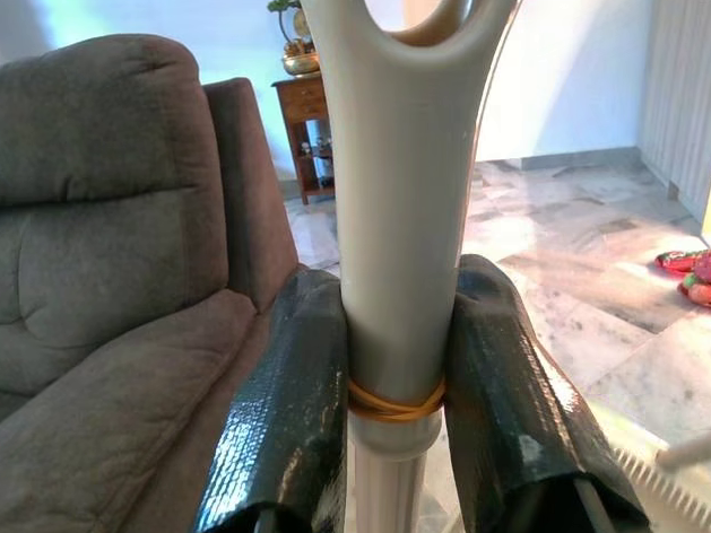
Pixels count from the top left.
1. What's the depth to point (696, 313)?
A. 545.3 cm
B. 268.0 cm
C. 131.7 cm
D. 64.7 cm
C
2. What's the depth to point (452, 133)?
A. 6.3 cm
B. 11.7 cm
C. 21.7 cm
A
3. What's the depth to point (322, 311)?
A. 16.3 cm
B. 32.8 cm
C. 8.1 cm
C
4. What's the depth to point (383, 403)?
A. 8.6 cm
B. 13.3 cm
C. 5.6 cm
A
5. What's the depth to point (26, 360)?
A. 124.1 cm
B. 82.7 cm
B
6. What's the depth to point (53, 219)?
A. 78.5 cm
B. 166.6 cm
A
